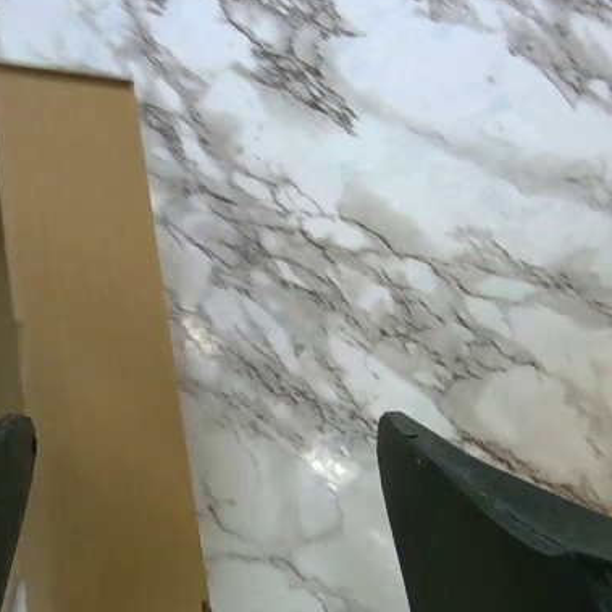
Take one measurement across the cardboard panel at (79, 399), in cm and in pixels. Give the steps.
Real span: about 4.9 cm
Edge pixels: (24, 407), (176, 386)
Span in the image = sqrt((176 - 24)^2 + (407 - 386)^2) = 153 px
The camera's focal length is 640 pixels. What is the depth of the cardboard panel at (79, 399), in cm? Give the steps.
Depth = focal length * real span / span in the image = 640 * 4.9 / 153 = 20.5 cm
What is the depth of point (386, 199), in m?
0.325
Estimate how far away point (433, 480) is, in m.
0.108
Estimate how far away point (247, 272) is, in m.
0.318
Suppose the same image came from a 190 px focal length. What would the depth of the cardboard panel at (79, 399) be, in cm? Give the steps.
Depth = focal length * real span / span in the image = 190 * 4.9 / 153 = 6.1 cm
